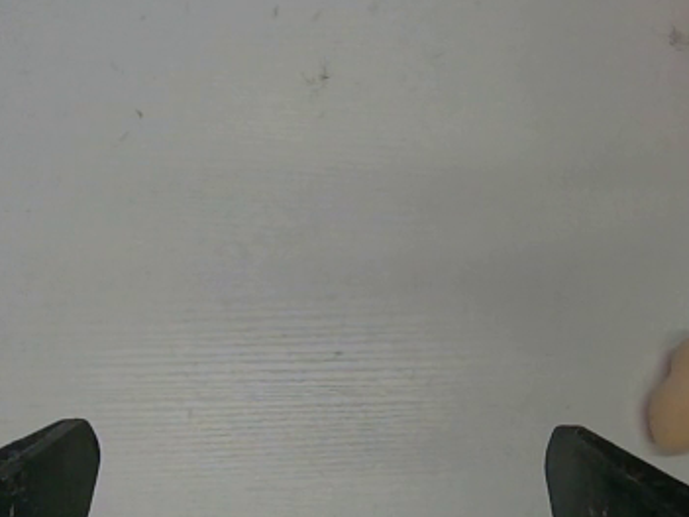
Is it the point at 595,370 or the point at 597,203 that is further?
the point at 597,203

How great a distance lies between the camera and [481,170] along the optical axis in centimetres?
39.4

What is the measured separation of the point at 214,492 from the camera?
1.120 feet

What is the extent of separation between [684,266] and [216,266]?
0.231 m

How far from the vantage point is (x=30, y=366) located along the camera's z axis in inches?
14.00

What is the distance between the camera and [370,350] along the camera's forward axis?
364 mm

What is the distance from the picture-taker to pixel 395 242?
38.1 cm

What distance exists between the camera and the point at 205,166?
0.389 meters

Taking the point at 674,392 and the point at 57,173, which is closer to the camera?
the point at 674,392

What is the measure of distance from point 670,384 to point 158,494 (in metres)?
0.239

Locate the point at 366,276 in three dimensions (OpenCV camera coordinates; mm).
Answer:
(11, 9, 375)

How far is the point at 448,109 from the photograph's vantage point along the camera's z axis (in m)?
0.403

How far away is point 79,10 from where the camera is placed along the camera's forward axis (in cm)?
41.3

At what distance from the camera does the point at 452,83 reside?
408 millimetres

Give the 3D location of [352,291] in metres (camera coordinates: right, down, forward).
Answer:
(0.004, 0.017, 0.372)

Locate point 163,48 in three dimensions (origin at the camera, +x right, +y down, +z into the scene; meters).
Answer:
(-0.093, -0.107, 0.408)

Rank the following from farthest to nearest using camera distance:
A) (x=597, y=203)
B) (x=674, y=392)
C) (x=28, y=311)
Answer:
(x=597, y=203)
(x=28, y=311)
(x=674, y=392)

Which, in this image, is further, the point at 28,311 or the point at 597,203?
the point at 597,203

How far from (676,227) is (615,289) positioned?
1.86 inches

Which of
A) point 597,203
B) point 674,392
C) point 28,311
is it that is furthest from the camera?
point 597,203

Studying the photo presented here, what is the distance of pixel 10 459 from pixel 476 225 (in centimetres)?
29.7

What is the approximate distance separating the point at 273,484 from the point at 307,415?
0.035m

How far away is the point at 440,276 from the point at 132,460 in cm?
17.0
